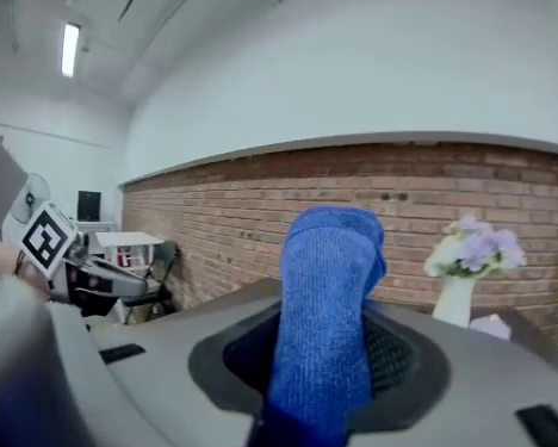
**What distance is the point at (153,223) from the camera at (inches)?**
78.2 inches.

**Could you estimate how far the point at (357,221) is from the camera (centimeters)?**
11.6 centimeters.

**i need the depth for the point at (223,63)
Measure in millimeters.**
1087 millimeters.

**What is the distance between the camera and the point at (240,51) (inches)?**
39.0 inches.

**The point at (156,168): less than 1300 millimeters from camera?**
No.

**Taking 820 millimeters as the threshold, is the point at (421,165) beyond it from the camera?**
No.

